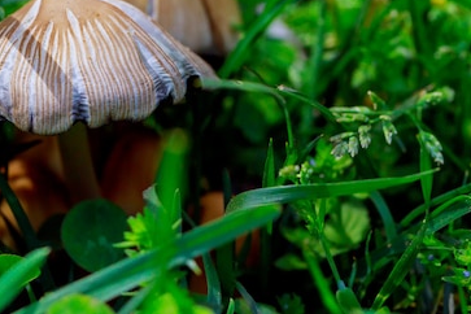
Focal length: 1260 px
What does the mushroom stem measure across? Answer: about 0.5 centimetres
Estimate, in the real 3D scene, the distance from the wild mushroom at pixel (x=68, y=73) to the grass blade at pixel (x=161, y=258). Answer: about 3.8 centimetres
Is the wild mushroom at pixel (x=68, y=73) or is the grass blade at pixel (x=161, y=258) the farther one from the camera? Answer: the wild mushroom
